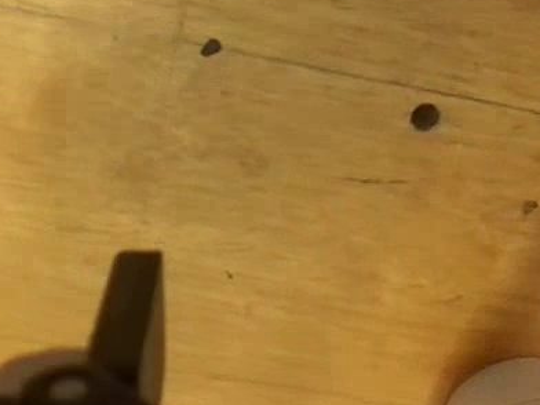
Ranking the spot at pixel <119, 324> and the spot at pixel <397, 150> by depth, the farther comes out as the spot at pixel <397, 150>.
Along the camera's viewing axis, the spot at pixel <484, 349> is 36.1 centimeters out.
The actual distance between the spot at pixel <325, 68> and the spot at pixel <397, 150> is close to 3.7 centimeters.
The 3D distance between the spot at pixel <197, 287> and the spot at pixel <489, 208> comes to 10.0 centimeters.
